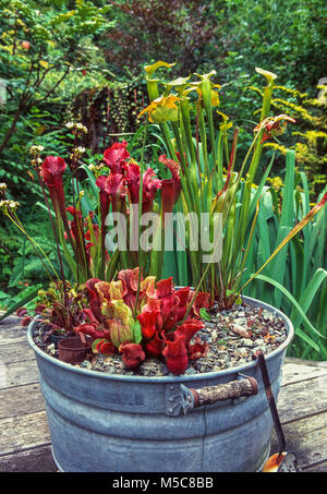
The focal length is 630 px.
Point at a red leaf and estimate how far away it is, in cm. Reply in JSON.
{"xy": [176, 356], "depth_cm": 127.0}
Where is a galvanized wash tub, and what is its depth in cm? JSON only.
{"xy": [156, 419], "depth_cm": 127.9}
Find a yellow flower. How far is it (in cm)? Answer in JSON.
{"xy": [162, 109], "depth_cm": 128.9}
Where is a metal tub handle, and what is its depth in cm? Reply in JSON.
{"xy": [206, 395], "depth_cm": 122.5}
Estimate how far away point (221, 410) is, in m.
1.299
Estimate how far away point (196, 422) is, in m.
1.288
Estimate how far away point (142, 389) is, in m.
1.261
